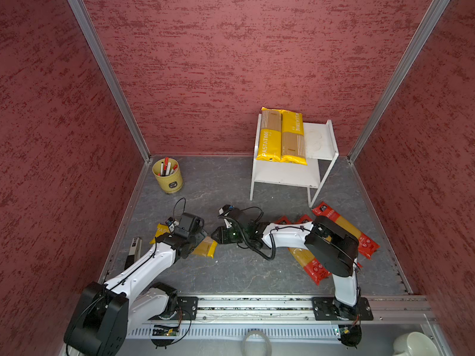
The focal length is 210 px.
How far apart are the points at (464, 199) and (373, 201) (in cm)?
45.1
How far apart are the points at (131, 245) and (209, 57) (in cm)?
80.8
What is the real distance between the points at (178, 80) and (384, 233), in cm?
115.4
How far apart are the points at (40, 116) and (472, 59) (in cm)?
124.6
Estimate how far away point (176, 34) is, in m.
0.785
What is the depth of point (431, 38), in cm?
76.4
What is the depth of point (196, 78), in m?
0.910
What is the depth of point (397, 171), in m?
0.916
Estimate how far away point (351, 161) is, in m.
1.268
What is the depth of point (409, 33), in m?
0.793
